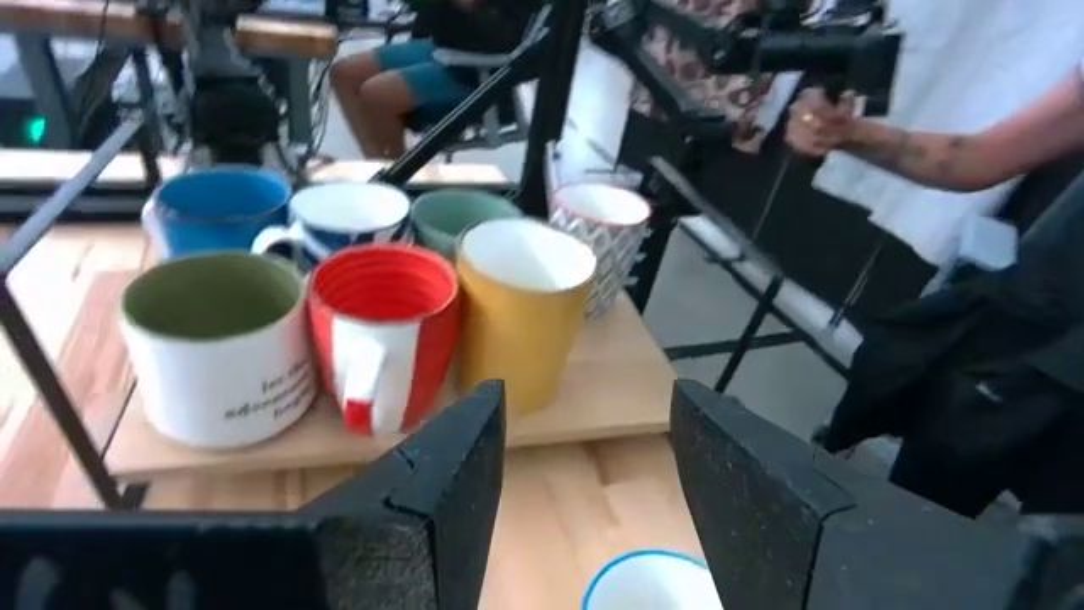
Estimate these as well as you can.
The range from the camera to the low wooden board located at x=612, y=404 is 43 cm.
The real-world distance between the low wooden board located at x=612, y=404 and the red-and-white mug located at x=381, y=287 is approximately 20 cm.
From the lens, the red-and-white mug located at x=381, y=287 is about 36 cm away.
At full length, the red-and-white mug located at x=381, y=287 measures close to 12 cm.
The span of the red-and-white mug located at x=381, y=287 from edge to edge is 8 cm.
